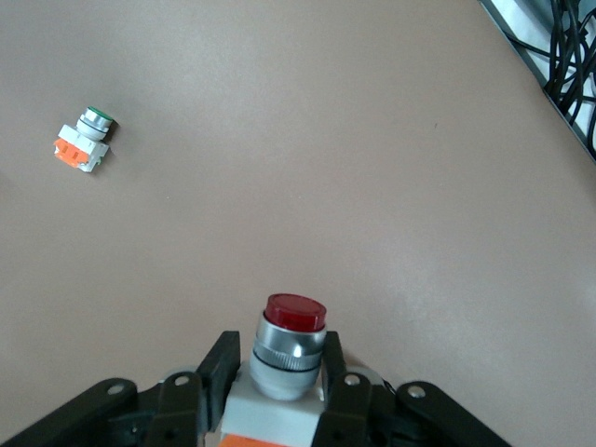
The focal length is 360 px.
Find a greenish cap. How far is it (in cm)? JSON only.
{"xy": [100, 114], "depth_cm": 37.2}
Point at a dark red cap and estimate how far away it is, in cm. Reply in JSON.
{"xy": [295, 312], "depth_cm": 13.3}
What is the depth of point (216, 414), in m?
0.127
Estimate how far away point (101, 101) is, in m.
0.388
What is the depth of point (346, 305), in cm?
43.0
